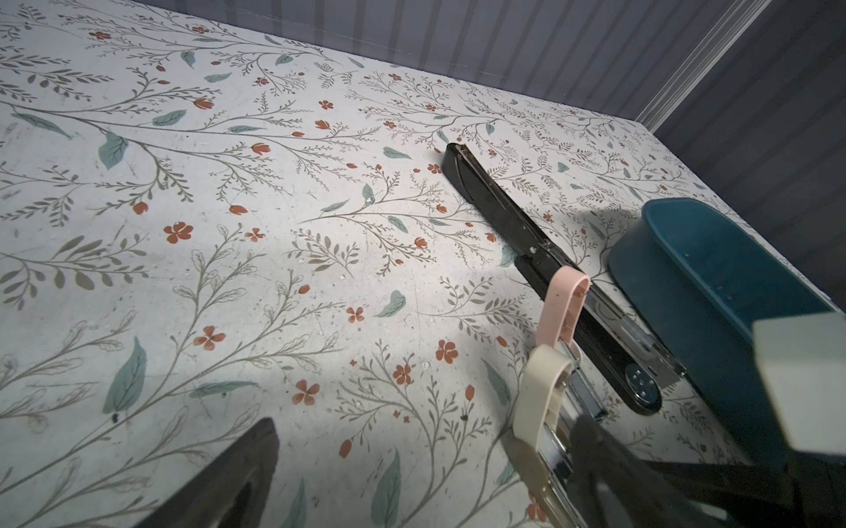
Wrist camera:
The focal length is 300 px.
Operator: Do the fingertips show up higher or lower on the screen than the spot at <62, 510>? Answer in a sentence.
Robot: The fingertips are higher in the frame.
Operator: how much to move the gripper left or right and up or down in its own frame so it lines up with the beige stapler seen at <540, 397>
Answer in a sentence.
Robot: It's 6.0 cm right and 3.5 cm down.
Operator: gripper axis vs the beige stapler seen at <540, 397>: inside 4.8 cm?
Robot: No
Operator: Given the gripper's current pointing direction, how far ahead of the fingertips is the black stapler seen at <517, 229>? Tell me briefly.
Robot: Around 20.1 cm forward.
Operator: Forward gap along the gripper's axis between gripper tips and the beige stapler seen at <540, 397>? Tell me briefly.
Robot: Something like 4.3 cm.
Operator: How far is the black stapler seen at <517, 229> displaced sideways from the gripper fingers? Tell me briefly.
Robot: Should be 9.1 cm right.
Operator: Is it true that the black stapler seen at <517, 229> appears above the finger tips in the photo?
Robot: Yes.
